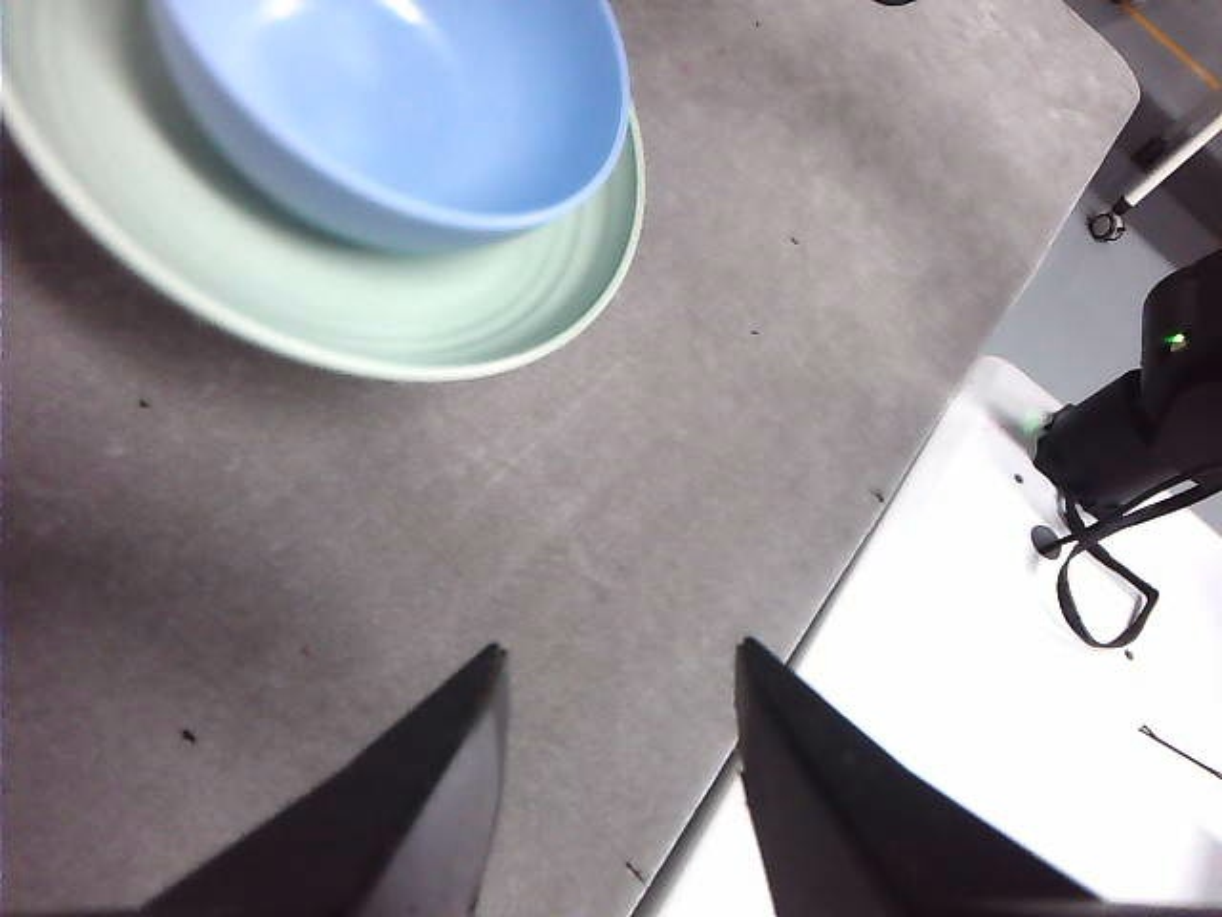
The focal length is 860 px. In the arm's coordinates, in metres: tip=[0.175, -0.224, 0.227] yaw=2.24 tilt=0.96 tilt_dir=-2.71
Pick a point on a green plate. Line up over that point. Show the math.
Green plate: pixel (96, 113)
Spot straight below the gripper: (426, 866)
Gap right in the picture ≈ -0.142 m
Gap up in the picture ≈ 0.200 m
Picture right, in the arm's axes = (cos(yaw), sin(yaw)) = (cos(2.24), sin(2.24)) = (-0.620, 0.784)
Picture up, in the arm's axes = (-sin(yaw), cos(yaw)) = (-0.784, -0.620)
Move = gap right × picture right + gap up × picture up = -0.142 × (-0.620, 0.784) + 0.200 × (-0.784, -0.620) = (-0.069, -0.235) m
Goal = tip + move = (0.175, -0.224) + (-0.069, -0.235) = (0.106, -0.459) m
Distance to move = √((-0.069)² + (-0.235)²) = 0.245 m
Lined up before moving (within 0.02 m)? 0.245 ≥ 0.02, so no
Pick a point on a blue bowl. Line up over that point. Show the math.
Blue bowl: pixel (413, 125)
Spot straight below the gripper: (426, 866)
Gap right in the picture ≈ -0.047 m
Gap up in the picture ≈ 0.258 m
Picture right, in the arm's axes = (cos(yaw), sin(yaw)) = (cos(2.24), sin(2.24)) = (-0.620, 0.784)
Picture up, in the arm's axes = (-sin(yaw), cos(yaw)) = (-0.784, -0.620)
Move = gap right × picture right + gap up × picture up = -0.047 × (-0.620, 0.784) + 0.258 × (-0.784, -0.620) = (-0.173, -0.197) m
Goal = tip + move = (0.175, -0.224) + (-0.173, -0.197) = (0.002, -0.421) m
Distance to move = √((-0.173)² + (-0.197)²) = 0.262 m
Lined up before moving (within 0.02 m)? 0.262 ≥ 0.02, so no
